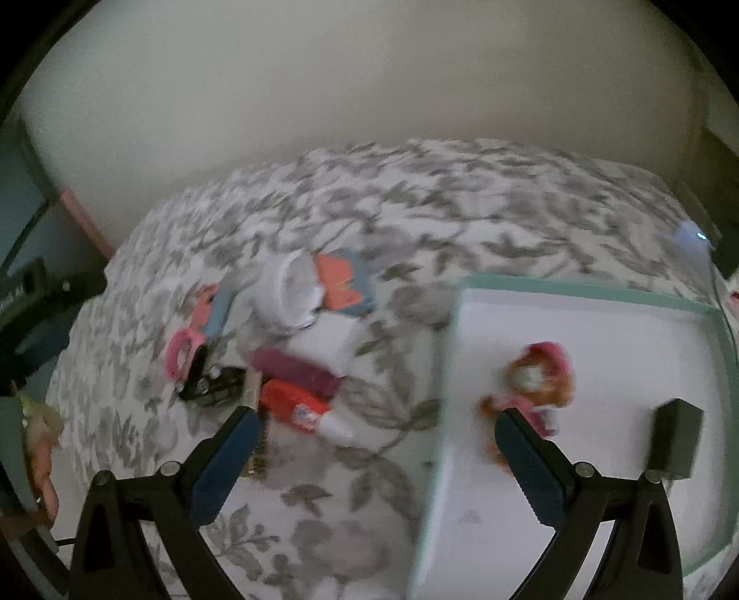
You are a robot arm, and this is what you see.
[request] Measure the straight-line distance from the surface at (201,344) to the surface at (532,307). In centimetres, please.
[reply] 28.7
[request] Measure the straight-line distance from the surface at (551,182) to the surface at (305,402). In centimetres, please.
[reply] 38.2
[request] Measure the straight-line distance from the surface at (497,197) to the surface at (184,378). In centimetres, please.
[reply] 37.5
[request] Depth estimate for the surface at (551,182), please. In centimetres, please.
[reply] 28.5
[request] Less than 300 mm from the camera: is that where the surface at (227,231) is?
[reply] nope
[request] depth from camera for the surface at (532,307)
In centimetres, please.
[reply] 20.0
